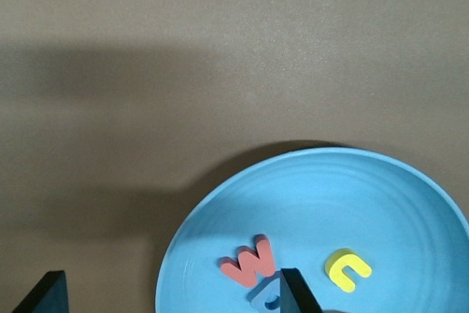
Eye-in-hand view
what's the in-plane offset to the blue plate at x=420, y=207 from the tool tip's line 14.5 cm to the right, 1.4 cm up
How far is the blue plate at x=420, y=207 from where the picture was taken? 21.6 cm
